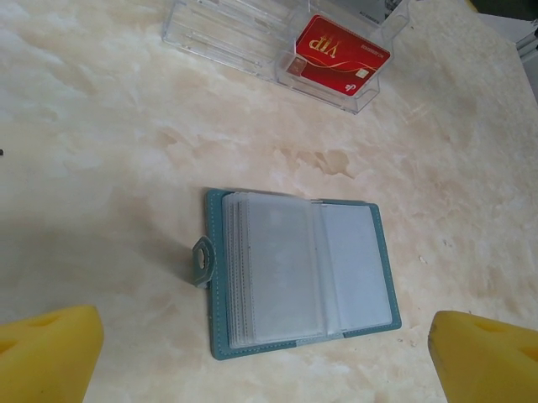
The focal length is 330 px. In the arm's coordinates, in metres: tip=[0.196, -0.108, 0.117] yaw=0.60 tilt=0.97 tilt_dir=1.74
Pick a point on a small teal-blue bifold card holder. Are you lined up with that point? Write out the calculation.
Small teal-blue bifold card holder: at (298, 273)
Going straight down, the gripper lands at: (161, 331)
Error right in the picture ≈ 0.085 m
Error up in the picture ≈ 0.040 m
Picture right, in the arm's axes = (cos(yaw), sin(yaw)) = (cos(0.60), sin(0.60)) = (0.825, 0.565)
Picture up, in the arm's axes = (-sin(yaw), cos(yaw)) = (-0.565, 0.825)
Move = error right * picture right + error up * picture up = 0.085 * (0.825, 0.565) + 0.040 * (-0.565, 0.825) = (0.048, 0.081) m
New position = tip + move = (0.196, -0.108) + (0.048, 0.081) = (0.244, -0.027) m
Distance to move = sqrt(0.048^2 + 0.081^2) = 0.094 m
Lined up (within 0.02 m)? 0.094 >= 0.02, so no
